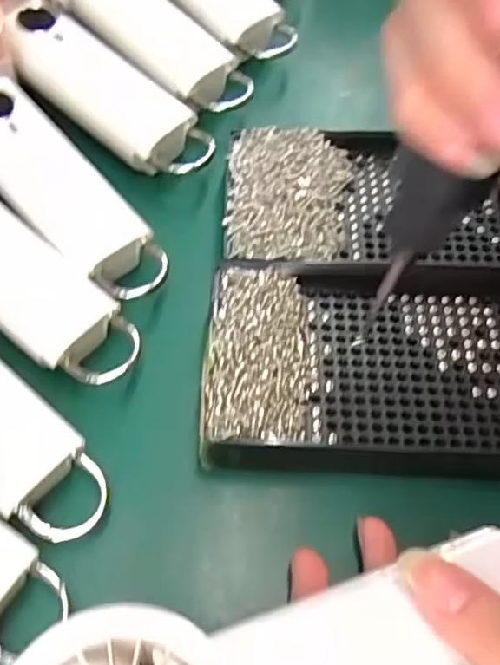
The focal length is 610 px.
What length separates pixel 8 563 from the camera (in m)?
0.20

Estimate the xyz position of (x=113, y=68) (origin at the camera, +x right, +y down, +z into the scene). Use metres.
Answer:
(-0.073, -0.136, 0.342)

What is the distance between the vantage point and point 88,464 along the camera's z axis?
0.737 feet

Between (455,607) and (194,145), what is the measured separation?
0.26 meters

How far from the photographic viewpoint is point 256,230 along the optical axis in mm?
282

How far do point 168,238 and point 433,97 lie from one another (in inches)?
6.60

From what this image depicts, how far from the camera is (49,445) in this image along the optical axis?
22.1 centimetres

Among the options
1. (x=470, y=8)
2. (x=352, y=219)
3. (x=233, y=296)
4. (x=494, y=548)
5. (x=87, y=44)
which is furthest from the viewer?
(x=87, y=44)

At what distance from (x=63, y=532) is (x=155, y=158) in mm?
196

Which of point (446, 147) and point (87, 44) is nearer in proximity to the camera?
point (446, 147)

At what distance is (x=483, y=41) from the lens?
151mm

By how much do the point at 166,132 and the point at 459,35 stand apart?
0.642ft

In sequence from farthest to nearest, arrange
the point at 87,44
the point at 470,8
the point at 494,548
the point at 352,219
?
the point at 87,44 > the point at 352,219 > the point at 494,548 > the point at 470,8

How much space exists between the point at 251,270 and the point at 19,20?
19.9 cm

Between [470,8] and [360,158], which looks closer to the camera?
[470,8]

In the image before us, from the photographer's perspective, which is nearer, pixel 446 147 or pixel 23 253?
pixel 446 147

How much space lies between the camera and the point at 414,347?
10.47 inches

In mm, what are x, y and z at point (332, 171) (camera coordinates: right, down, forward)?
(39, -76, 318)

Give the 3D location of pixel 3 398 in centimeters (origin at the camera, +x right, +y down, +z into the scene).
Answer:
(-9.6, 2.6, 22.9)

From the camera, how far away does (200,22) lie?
37.2 centimetres

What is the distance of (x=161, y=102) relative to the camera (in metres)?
0.33

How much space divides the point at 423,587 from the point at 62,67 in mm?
303

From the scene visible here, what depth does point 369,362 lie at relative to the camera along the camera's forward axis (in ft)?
0.85
